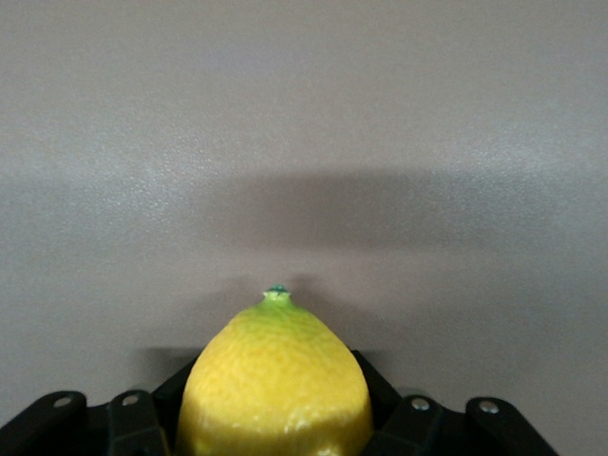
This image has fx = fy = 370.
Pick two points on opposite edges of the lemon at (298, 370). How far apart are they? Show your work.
Physical span: about 5.1 cm
Opposite edges: (191, 370), (360, 370)
Apparent span = 360 - 191 = 169 px
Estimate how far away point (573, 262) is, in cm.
14.9
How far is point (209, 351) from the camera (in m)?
0.11
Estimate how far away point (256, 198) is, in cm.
14.1
